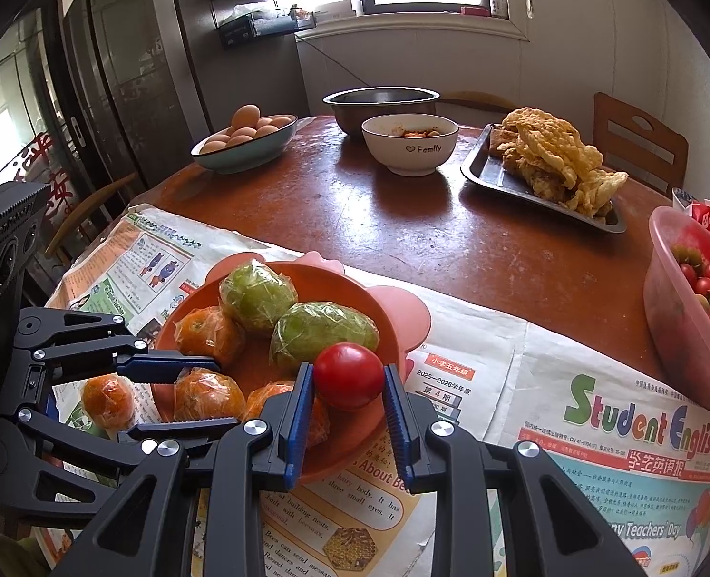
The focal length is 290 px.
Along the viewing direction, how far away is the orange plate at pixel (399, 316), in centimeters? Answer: 15.7 centimeters
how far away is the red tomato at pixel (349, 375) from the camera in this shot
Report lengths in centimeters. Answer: 10.7 centimeters
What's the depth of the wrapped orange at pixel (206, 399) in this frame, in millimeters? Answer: 117 millimeters
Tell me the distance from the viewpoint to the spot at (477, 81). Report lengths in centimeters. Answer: 81.5 centimeters
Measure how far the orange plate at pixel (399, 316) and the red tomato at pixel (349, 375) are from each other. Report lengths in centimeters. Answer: 5.9 centimeters
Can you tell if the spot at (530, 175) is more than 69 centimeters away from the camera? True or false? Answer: False
